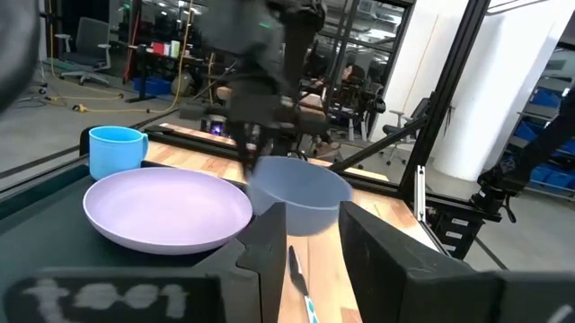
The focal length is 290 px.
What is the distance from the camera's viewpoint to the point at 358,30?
4179 millimetres

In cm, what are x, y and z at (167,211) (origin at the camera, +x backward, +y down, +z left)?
(-49.0, 7.9, 20.6)

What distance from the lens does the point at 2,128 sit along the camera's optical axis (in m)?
2.38

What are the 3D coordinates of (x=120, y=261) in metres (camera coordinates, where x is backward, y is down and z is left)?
(-0.369, 0.125, 0.216)

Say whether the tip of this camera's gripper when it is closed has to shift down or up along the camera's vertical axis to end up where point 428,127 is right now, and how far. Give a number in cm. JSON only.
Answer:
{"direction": "up", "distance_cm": 11.3}

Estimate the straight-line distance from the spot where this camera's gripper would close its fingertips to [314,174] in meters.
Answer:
0.33

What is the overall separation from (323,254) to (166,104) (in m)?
4.27

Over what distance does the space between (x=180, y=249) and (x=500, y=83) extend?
4385 millimetres

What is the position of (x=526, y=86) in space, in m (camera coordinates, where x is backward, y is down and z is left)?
(-3.601, -0.978, -2.974)

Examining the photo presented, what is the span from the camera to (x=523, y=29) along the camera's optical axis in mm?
3396

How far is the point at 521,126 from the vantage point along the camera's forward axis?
392.7cm

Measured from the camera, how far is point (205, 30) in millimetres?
277

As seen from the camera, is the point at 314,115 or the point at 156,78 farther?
the point at 156,78

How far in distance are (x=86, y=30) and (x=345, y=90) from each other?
3.42 metres

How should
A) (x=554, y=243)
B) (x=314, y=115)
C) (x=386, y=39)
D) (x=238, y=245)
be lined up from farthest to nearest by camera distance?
(x=386, y=39)
(x=554, y=243)
(x=314, y=115)
(x=238, y=245)

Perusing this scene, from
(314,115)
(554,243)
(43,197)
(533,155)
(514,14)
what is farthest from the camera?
(514,14)

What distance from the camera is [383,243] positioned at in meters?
0.07

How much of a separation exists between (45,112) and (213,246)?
11.630ft

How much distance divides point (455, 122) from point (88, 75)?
5137 millimetres

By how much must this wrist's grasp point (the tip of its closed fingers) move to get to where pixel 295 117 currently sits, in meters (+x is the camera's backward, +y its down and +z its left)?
(-0.251, -0.077, 0.003)

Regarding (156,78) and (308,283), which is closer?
(308,283)

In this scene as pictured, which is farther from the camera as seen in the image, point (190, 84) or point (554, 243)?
point (190, 84)

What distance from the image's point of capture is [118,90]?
431.0 cm

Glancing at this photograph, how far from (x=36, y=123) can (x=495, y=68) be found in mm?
5033

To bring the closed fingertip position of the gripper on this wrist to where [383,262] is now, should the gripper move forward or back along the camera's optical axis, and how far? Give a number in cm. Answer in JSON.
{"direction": "back", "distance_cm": 4.0}

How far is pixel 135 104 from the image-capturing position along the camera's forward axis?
387.3 centimetres

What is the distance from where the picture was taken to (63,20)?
358.1 centimetres
